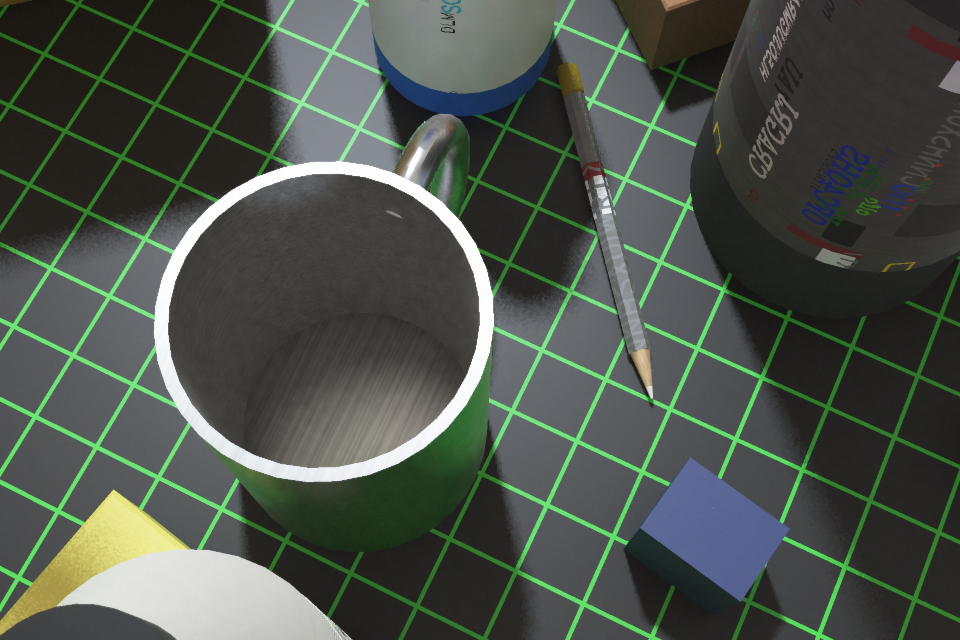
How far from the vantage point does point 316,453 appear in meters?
0.36

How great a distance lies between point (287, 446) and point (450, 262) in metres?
0.10

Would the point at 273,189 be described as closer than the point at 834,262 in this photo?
Yes

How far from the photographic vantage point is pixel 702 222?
38.8cm

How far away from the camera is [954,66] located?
24.8 centimetres

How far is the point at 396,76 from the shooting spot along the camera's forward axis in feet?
1.31

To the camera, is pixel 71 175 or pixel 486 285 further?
pixel 71 175

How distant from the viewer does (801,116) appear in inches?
11.68

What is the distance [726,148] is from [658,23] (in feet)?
0.20

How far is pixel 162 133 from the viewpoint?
402 millimetres

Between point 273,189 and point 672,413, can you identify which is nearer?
point 273,189

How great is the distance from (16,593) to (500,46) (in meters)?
0.21

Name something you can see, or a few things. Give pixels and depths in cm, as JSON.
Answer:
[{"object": "pencil", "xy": [606, 222], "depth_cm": 38.6}, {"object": "mug", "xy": [338, 341], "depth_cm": 37.5}]

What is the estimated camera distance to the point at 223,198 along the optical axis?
0.28 m

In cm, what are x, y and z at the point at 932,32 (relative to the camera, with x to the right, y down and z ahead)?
(8.9, -5.6, 24.3)

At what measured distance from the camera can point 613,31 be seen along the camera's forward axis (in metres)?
0.42

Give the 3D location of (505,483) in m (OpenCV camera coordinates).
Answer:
(0.008, 0.048, 0.366)

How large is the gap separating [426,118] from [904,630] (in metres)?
0.21
